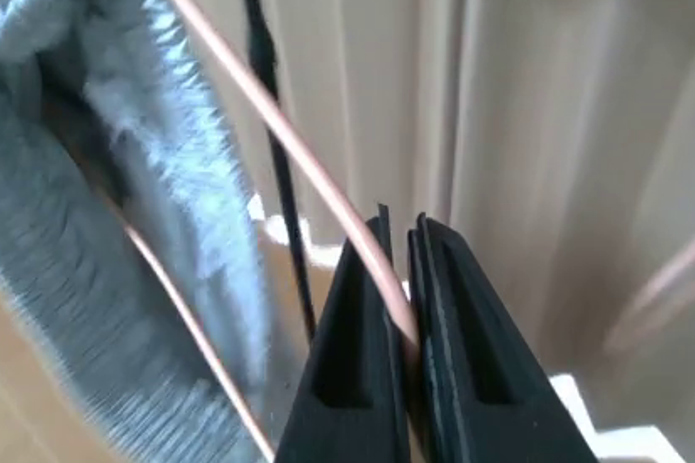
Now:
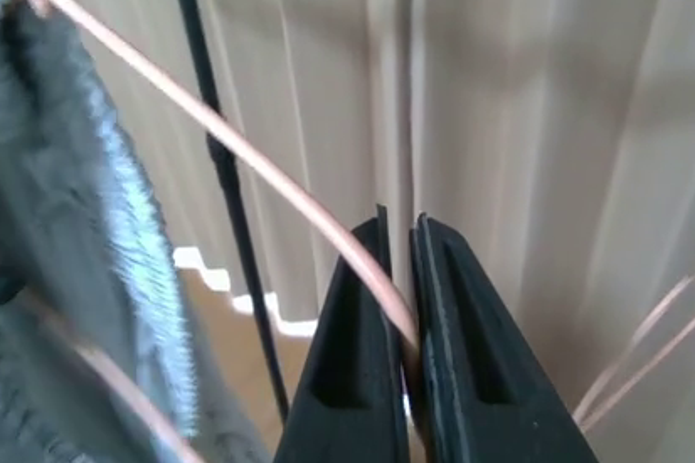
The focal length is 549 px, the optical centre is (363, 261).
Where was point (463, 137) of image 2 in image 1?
[518, 58]
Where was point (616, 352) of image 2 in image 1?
[662, 296]
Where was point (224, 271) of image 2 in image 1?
[259, 199]
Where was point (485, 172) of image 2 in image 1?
[538, 99]
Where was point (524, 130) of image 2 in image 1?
[585, 51]
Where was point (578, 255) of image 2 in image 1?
[632, 191]
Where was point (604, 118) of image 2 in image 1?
[679, 38]
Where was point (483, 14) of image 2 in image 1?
out of view
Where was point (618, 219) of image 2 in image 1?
[680, 153]
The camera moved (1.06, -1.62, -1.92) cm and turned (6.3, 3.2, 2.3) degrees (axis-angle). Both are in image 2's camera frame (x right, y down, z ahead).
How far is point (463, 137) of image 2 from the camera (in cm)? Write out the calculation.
Match in image 1: (518, 58)
Lens distortion: small
Without the rotation = (518, 58) rotated by (-6.3, -3.2, -2.3) degrees = (474, 121)
Parallax in y = 121 - 137 = -16 px
Pixels from centre = 121 - 261 = -140 px
Depth = (focal length * move down - pixels from centre * move ahead) / parallax = (549 * (-1.62) - (-140) * (-1.92)) / (-16) = (-889.38 - 268.8) / (-16) = -1158.18 / (-16) = 72.4 cm
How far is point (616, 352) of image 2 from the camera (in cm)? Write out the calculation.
Match in image 1: (662, 296)
Lens distortion: small
Without the rotation = (662, 296) rotated by (-6.3, -3.2, -2.3) degrees = (629, 344)
Parallax in x = 629 - 616 = 13 px
Pixels from centre = 629 - 363 = 266 px
Depth = (focal length * move right - pixels from centre * move ahead) / parallax = (549 * 1.06 - 266 * (-1.92)) / 13 = (581.94 - (-510.72)) / 13 = 1092.66 / 13 = 84.1 cm
